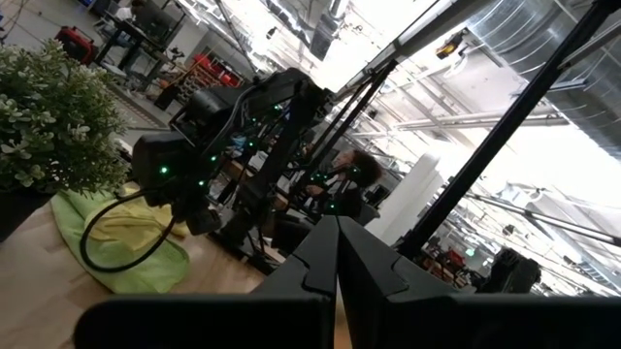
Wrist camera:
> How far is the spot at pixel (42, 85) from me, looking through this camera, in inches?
11.6 in or so.
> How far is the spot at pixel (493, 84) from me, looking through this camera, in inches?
134.6 in or so.
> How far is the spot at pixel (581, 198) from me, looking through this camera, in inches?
148.5 in or so.
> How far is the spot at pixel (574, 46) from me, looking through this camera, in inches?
26.4 in or so.
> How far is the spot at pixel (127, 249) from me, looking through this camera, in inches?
17.6 in or so.
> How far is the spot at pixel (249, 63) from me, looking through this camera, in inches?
199.4 in or so.
